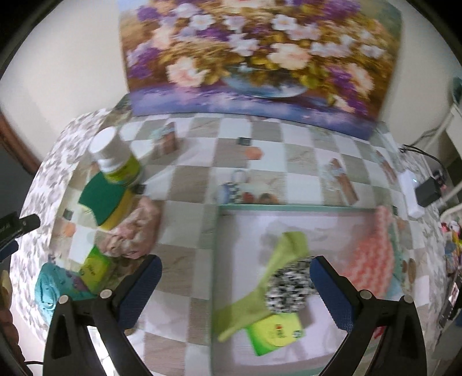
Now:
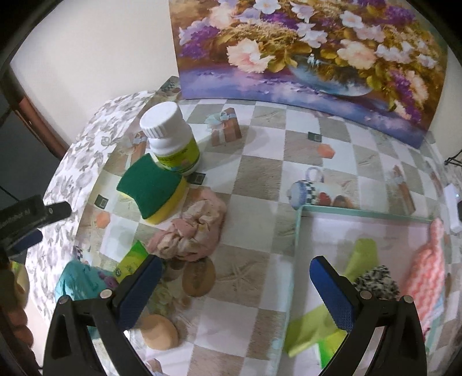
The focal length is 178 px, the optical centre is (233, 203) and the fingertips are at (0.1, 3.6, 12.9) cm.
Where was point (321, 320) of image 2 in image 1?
[246, 308]
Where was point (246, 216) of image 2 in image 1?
[177, 218]
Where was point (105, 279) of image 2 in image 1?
[72, 277]
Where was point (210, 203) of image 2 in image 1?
[145, 209]
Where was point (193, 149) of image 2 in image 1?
[134, 165]
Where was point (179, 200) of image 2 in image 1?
[126, 208]
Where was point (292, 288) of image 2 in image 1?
[214, 278]
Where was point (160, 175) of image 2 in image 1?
[109, 189]
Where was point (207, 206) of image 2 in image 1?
[143, 212]
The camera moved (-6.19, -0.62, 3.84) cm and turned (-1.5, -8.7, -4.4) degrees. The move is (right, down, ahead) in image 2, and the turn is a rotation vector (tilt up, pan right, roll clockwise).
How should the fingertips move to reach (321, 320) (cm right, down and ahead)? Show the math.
Same point in image 1: (246, 308)
Lens distortion: too large to triangulate
Estimated depth ≈ 14.7 cm
Right of the camera ≈ 9.6 cm
Down from the camera ≈ 12.8 cm
From the fingertips = (right, down, depth) - fingertips = (9.6, 12.8, 14.7) - (0.1, 3.6, 12.9) = (9.5, 9.2, 1.8) cm
If I closed now, would that point be between the fingertips? no
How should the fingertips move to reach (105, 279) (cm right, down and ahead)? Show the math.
Same point in image 1: (72, 277)
Lens distortion: too large to triangulate
Estimated depth ≈ 16.0 cm
Right of the camera ≈ -15.6 cm
Down from the camera ≈ 9.2 cm
From the fingertips = (right, down, depth) - fingertips = (-15.6, 9.2, 16.0) - (0.1, 3.6, 12.9) = (-15.7, 5.6, 3.1) cm
If I closed now, would that point be between the fingertips? no
